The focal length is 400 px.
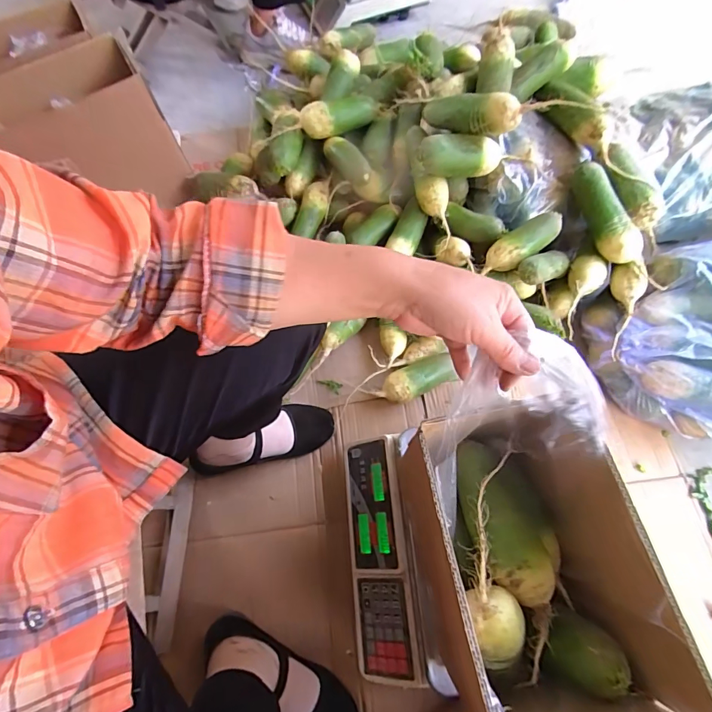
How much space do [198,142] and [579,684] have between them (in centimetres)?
122.4

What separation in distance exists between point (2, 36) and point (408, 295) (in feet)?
3.30

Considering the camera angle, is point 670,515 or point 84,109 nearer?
point 670,515

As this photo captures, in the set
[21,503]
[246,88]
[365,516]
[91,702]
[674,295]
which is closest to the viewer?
[21,503]

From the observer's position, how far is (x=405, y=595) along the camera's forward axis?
21.63 inches

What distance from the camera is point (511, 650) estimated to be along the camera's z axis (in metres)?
0.35

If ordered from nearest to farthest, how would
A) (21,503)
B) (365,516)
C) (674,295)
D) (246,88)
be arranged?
(21,503) → (365,516) → (674,295) → (246,88)

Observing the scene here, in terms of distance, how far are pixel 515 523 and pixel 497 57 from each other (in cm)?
80.0

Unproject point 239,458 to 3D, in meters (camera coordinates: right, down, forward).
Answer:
(-0.177, 0.156, 0.609)

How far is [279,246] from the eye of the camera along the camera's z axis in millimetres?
294

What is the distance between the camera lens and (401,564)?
1.836ft

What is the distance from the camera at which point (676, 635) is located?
290mm

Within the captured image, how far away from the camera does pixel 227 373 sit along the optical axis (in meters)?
0.37

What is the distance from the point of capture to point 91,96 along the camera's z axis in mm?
715

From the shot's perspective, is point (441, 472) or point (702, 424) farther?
point (702, 424)

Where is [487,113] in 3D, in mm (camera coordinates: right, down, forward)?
(215, -399, 657)

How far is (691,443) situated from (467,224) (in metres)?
0.56

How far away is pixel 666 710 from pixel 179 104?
1.48m

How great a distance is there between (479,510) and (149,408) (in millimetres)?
324

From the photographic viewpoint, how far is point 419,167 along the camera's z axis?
0.70 meters

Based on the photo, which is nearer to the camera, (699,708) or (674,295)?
(699,708)

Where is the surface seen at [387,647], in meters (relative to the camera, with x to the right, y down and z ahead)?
(0.043, 0.397, 0.546)

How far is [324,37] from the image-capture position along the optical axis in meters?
1.03
